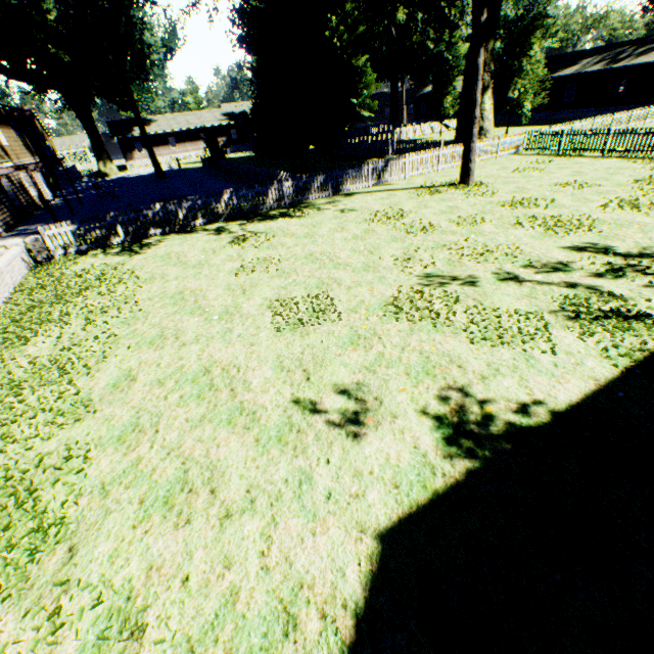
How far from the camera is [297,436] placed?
14.7 ft

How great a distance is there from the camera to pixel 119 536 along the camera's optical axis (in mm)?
3617

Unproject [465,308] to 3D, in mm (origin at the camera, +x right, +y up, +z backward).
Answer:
(2809, 383, -6633)

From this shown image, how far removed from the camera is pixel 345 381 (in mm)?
5301

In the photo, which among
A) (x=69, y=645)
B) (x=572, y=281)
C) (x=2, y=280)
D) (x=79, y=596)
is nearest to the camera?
(x=69, y=645)

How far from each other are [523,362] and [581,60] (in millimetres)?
50176

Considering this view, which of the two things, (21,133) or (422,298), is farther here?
(21,133)

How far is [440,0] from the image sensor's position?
92.8 ft

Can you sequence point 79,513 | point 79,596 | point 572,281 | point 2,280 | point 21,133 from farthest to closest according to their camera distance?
point 21,133, point 2,280, point 572,281, point 79,513, point 79,596

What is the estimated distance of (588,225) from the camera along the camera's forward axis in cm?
985

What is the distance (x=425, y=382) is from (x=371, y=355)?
3.61ft

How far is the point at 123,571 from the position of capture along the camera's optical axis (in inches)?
131

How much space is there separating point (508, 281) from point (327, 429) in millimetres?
5658

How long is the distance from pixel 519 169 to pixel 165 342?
65.7 ft

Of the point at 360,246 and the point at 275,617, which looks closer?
the point at 275,617

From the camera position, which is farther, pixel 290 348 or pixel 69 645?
pixel 290 348

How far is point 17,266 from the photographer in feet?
38.0

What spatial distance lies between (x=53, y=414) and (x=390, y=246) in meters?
8.99

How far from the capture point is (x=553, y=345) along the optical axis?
5340 millimetres

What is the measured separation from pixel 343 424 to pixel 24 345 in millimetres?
7752

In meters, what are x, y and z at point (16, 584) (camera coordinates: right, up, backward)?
(-3.14, -2.60, -3.31)

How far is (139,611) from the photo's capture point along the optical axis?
301 centimetres

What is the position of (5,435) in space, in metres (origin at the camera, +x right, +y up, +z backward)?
(-4.99, -1.69, -5.08)
